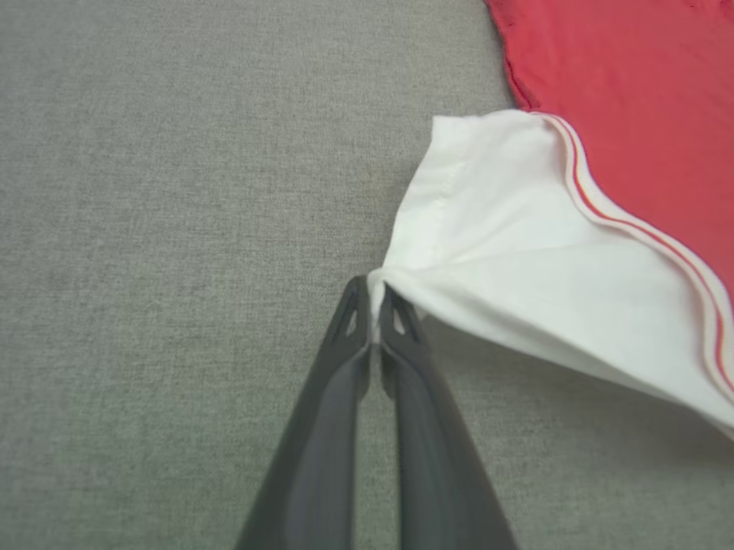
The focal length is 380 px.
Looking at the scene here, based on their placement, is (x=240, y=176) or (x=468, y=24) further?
(x=468, y=24)

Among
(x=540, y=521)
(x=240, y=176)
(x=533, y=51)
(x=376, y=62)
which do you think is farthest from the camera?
(x=533, y=51)

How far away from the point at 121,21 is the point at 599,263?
28.3cm

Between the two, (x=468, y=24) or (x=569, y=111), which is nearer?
(x=569, y=111)

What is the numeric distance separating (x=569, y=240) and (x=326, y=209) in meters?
0.105

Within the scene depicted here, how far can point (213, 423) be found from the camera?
119 millimetres

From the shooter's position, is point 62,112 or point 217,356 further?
point 62,112

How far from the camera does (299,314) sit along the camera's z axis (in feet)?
0.446

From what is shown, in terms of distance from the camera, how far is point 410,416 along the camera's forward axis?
0.222ft

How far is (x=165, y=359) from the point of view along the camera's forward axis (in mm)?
124

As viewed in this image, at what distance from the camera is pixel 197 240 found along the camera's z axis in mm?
143

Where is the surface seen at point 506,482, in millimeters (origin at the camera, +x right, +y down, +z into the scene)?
(46, 68, 124)

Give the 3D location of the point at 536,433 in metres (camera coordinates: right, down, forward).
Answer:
(0.059, 0.055, 0.131)

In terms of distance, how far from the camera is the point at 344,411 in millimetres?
67

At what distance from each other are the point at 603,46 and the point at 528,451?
267 mm

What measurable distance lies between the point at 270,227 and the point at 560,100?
18.6 centimetres

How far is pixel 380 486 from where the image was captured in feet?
0.391

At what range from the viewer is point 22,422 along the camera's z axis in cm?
11.1

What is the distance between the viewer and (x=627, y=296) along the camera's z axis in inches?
6.00

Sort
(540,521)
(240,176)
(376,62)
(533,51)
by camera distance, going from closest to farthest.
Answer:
(540,521) < (240,176) < (376,62) < (533,51)

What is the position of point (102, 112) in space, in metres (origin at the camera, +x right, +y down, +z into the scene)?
(-0.124, -0.076, 0.167)

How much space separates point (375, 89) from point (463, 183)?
0.079m

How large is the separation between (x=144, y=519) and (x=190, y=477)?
1.6 centimetres
